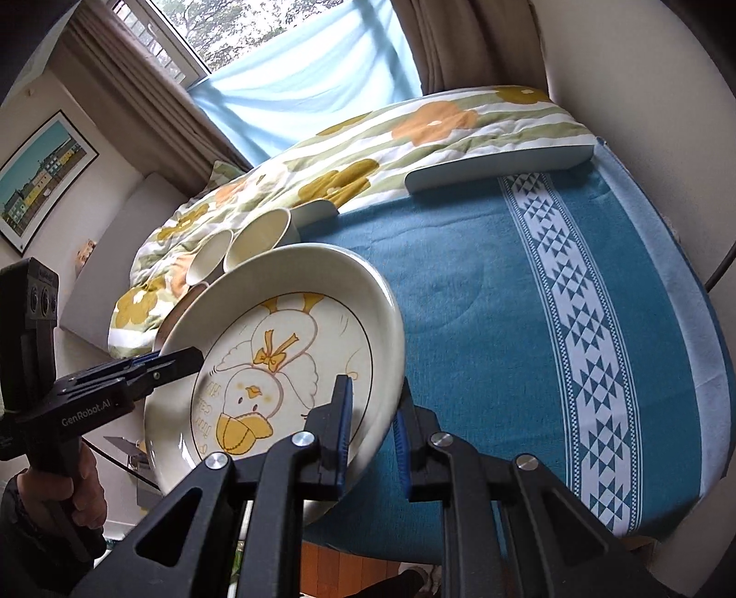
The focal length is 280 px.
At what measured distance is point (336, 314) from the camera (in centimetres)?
15.3

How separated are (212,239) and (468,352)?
425mm

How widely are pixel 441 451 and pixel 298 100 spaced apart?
152.6cm

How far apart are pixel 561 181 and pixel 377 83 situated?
3.987 feet

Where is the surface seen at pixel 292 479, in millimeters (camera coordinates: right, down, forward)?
(-19, 41, 60)

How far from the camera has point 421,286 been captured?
26.2cm

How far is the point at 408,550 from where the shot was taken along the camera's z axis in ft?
0.490

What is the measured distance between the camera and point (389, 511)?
0.172m

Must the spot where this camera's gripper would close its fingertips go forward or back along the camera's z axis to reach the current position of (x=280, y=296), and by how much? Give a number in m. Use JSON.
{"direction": "forward", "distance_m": 0.050}

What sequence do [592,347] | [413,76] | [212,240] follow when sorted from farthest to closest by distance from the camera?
1. [413,76]
2. [212,240]
3. [592,347]

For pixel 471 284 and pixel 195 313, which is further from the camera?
pixel 471 284

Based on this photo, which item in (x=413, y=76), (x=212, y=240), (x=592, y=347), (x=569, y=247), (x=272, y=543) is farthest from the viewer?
(x=413, y=76)

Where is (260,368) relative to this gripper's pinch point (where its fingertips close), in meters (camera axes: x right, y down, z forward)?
(-0.066, -0.004, 0.028)

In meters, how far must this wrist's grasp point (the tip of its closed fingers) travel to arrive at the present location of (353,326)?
0.035

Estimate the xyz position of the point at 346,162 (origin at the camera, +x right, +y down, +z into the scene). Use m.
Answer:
(-0.072, -0.476, 0.798)

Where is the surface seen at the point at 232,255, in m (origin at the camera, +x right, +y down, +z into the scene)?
(-0.190, -0.080, 0.355)

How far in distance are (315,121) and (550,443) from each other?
153.0cm

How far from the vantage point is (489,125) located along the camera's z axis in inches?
24.91

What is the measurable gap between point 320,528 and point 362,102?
4.942 ft

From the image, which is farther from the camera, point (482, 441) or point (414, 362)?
point (414, 362)

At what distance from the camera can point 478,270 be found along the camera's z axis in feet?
0.802

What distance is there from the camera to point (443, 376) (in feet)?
0.694

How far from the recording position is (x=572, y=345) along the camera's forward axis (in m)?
0.176

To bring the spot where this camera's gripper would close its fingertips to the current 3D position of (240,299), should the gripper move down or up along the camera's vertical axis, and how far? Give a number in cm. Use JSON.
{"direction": "up", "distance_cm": 4.6}

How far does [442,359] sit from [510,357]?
5.5cm

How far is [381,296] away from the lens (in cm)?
12.0

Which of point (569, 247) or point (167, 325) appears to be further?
point (167, 325)
